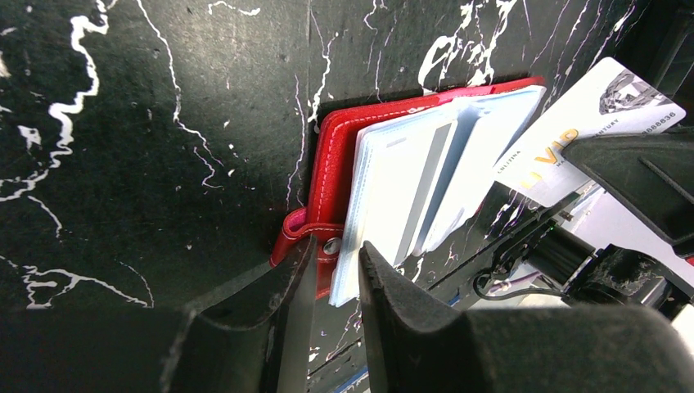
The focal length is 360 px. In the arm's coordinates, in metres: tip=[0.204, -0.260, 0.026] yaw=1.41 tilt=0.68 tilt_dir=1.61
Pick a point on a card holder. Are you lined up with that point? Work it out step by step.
Card holder: at (317, 220)
Spot straight below the gripper: (333, 240)
Error right in the image: about -0.005 m
Error up in the image: about 0.011 m
Image right, in the arm's axes = (cos(yaw), sin(yaw)) = (cos(1.41), sin(1.41)) = (0.160, 0.987)
Image up, in the arm's axes = (-sin(yaw), cos(yaw)) = (-0.987, 0.160)
Move = error right * image right + error up * image up = -0.005 * (0.160, 0.987) + 0.011 * (-0.987, 0.160) = (-0.012, -0.003) m
New position = tip + move = (0.204, -0.260) + (-0.012, -0.003) = (0.192, -0.263) m
Length of the move = sqrt((-0.012)^2 + (-0.003)^2) = 0.012 m
Lined up (within 0.02 m)? 0.012 < 0.02, so yes
